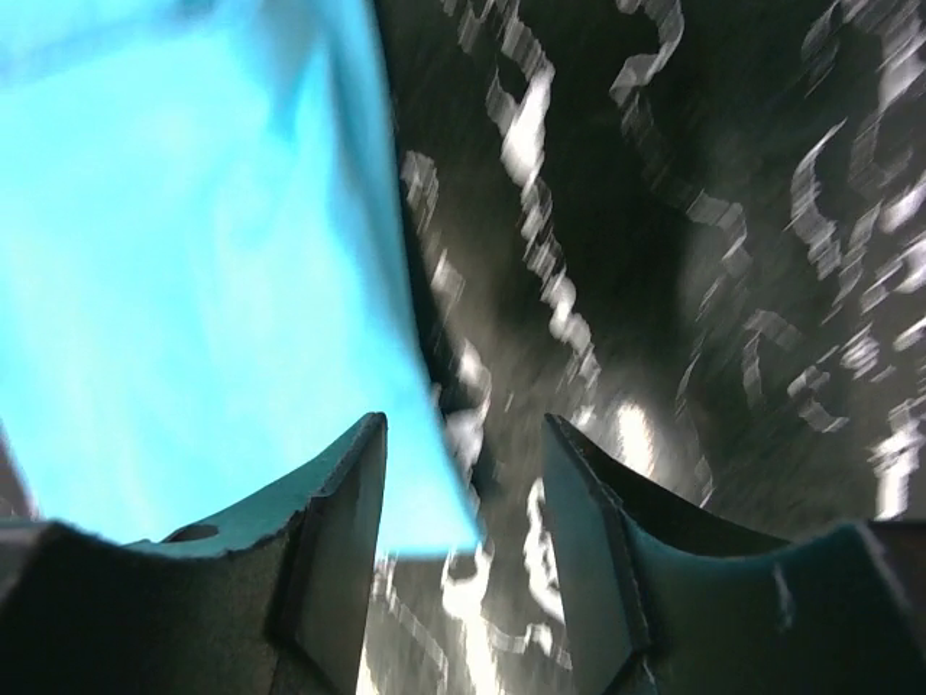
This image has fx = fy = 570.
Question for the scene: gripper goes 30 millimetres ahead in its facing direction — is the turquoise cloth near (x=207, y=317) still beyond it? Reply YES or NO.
YES

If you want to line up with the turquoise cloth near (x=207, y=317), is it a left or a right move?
Confirmed: left.

